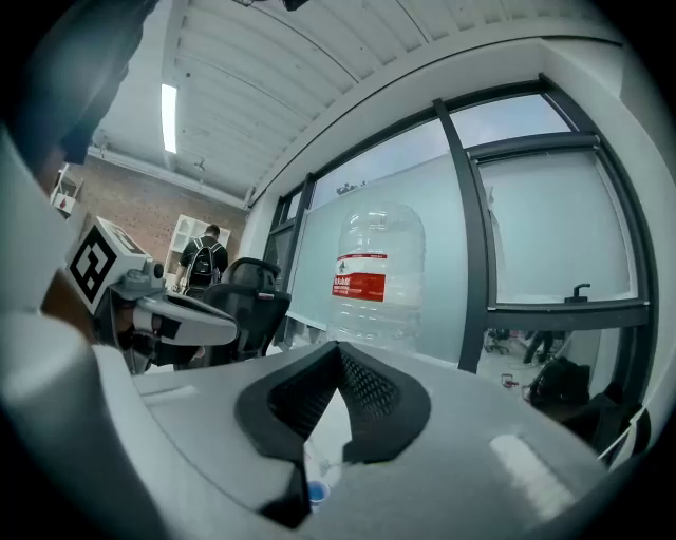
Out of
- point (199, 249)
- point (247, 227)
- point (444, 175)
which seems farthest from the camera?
point (247, 227)

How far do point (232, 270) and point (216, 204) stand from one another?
282.6 centimetres

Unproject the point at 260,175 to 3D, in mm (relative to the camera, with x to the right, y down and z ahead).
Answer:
(-1297, -1520, 2313)

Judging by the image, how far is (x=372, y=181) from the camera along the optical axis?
1.18 metres

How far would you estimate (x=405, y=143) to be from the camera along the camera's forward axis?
1026mm

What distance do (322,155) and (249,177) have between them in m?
1.58

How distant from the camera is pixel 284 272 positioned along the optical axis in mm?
1689

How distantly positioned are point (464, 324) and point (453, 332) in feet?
0.20

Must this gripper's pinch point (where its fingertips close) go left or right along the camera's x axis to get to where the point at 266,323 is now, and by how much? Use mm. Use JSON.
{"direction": "left", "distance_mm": 371}

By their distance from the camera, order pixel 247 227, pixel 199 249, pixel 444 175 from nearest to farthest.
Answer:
pixel 444 175 < pixel 199 249 < pixel 247 227

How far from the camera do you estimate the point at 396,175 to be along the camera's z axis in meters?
1.01

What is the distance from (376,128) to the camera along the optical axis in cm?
117.7

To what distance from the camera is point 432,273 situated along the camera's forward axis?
0.73m

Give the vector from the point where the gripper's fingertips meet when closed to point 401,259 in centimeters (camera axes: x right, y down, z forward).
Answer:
(14.1, -6.6, 21.5)

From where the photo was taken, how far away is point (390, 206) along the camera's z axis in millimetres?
354

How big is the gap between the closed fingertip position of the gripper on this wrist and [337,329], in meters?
0.26

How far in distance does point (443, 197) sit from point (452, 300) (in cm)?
54.7

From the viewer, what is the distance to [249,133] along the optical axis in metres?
1.51

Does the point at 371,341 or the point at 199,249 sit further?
the point at 199,249

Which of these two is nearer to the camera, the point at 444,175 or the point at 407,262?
the point at 407,262

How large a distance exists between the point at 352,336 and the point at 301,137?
2117 millimetres

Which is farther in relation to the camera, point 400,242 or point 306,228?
point 306,228

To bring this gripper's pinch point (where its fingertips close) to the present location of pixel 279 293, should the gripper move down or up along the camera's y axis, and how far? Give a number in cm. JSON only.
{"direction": "down", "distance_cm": 8.9}

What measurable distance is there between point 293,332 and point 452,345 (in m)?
1.48

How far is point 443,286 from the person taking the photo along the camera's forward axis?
2.222ft

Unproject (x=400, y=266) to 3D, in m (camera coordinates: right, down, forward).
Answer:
(0.130, 0.000, 0.318)

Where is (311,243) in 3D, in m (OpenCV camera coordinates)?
(-0.273, -0.236, 1.600)
